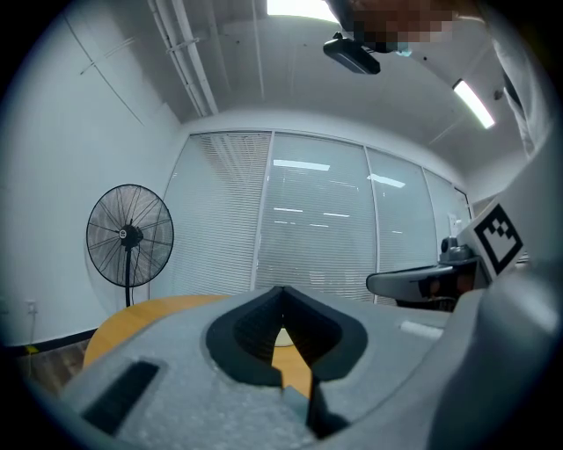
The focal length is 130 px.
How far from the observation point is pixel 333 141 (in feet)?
4.519

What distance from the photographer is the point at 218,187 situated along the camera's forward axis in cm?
119.3

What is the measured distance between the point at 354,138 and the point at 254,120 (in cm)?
127.4

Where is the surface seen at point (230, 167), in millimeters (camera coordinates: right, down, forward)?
(-507, -552, 1251)

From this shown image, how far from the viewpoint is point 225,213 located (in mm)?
1134

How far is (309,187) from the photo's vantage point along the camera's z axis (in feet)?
3.977

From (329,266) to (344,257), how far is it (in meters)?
0.161

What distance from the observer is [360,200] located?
47.18 inches

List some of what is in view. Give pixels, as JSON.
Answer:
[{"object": "standing fan", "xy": [130, 235]}]

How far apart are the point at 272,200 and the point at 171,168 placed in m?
1.265

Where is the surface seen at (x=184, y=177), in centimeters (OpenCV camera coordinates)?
(-104.8, -48.4, 121.9)

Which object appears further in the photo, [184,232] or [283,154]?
[283,154]

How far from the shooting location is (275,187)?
120.3cm

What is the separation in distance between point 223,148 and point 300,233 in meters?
1.232

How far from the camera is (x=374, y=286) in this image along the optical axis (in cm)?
12.6

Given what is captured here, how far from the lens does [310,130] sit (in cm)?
139.2

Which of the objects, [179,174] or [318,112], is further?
[318,112]
